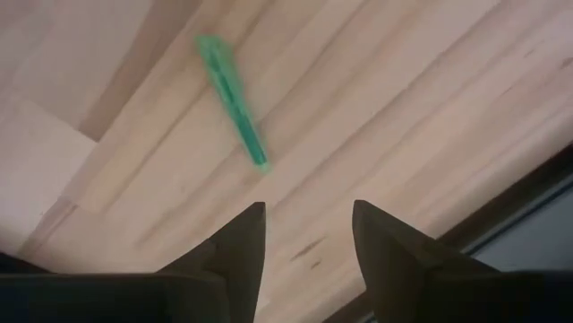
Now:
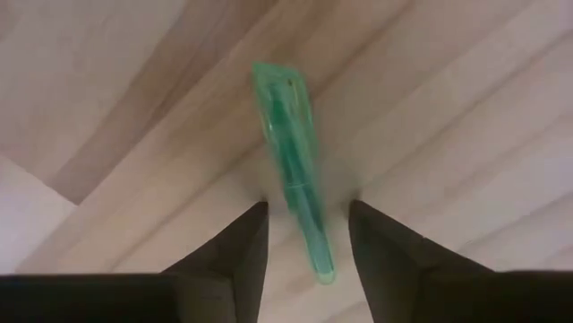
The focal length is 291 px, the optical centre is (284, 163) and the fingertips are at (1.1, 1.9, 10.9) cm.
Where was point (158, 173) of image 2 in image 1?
[150, 110]
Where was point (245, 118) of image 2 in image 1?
[199, 67]
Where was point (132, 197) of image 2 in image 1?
[135, 130]
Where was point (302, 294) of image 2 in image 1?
[253, 186]
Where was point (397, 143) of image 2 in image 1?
[290, 73]
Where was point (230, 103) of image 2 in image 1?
[188, 59]
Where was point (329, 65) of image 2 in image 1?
[239, 32]
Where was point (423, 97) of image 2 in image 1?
[297, 44]
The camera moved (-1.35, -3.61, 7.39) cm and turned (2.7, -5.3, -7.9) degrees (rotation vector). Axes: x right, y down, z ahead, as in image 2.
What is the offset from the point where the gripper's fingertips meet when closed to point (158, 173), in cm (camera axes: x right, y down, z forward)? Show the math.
Same point in image 1: (150, 110)
Lens distortion: small
With the camera's turn undone = (150, 110) rotated by (-2.7, 5.3, 7.9) degrees = (189, 110)
Parallax in y = 110 - 173 = -63 px
Pixels from centre = 110 - 163 = -53 px
Depth = (focal length × move down - pixels from centre × move ahead) / parallax = (291 × (-3.61) - (-53) × 7.39) / (-63) = (-1050.51 - (-391.67)) / (-63) = -658.84 / (-63) = 10.5 cm
Right of the camera = (x - centre x) × depth / focal length = (158 - 284) × 10.5 / 291 = -4.5 cm
Down from the camera = (y - centre y) × depth / focal length = (173 - 163) × 10.5 / 291 = 0.4 cm
Offset = (right, down, depth) - fingertips = (-4.5, 0.4, 10.5) - (1.1, 1.9, 10.9) = (-5.6, -1.5, -0.4) cm
Is that point where the fingertips would close? no
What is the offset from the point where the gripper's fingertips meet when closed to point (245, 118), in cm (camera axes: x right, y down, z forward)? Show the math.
Same point in image 1: (199, 67)
Lens distortion: small
With the camera's turn undone = (199, 67) rotated by (-2.7, 5.3, 7.9) degrees = (241, 75)
Parallax in y = 75 - 118 = -43 px
Pixels from centre = 75 - 163 = -88 px
Depth = (focal length × move down - pixels from centre × move ahead) / parallax = (291 × (-3.61) - (-88) × 7.39) / (-43) = (-1050.51 - (-650.32)) / (-43) = -400.19 / (-43) = 9.3 cm
Right of the camera = (x - centre x) × depth / focal length = (245 - 284) × 9.3 / 291 = -1.2 cm
Down from the camera = (y - centre y) × depth / focal length = (118 - 163) × 9.3 / 291 = -1.4 cm
Offset = (right, down, depth) - fingertips = (-1.2, -1.4, 9.3) - (1.1, 1.9, 10.9) = (-2.3, -3.3, -1.6) cm
Is that point where the fingertips would close? no
